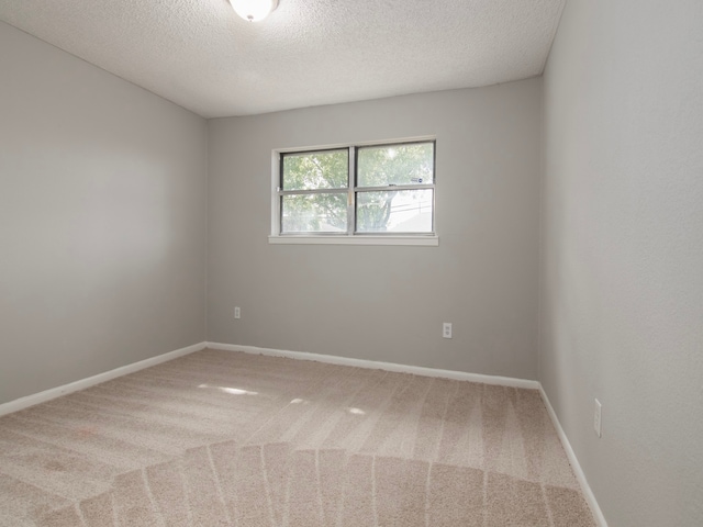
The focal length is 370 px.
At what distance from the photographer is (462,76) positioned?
289 centimetres

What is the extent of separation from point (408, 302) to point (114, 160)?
2.75 metres

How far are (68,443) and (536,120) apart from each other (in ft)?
12.4

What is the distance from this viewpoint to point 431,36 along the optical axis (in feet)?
7.80

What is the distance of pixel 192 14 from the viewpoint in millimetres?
2203

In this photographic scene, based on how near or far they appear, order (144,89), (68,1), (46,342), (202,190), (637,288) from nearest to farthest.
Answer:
(637,288) → (68,1) → (46,342) → (144,89) → (202,190)

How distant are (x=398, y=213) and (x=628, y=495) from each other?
257cm

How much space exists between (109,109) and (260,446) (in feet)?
9.37

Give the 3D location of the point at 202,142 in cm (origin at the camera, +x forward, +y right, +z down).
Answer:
(394, -161, -131)

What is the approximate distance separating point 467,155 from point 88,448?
10.6 ft

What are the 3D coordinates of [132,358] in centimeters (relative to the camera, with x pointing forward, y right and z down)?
(321, -193, 84)

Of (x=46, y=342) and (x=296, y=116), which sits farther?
(x=296, y=116)

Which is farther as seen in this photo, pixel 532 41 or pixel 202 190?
pixel 202 190

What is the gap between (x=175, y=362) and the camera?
348 cm

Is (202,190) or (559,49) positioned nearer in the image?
(559,49)

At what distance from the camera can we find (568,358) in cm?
195

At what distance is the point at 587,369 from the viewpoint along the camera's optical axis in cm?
162

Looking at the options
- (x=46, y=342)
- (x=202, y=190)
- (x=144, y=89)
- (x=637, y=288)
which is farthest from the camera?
(x=202, y=190)

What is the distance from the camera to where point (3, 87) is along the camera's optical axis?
2.31 metres

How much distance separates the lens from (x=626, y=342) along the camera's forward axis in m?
1.20

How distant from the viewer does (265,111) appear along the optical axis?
3.73 m

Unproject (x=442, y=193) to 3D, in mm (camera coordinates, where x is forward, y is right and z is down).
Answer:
(3145, 780, -600)

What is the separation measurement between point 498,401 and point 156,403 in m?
2.43
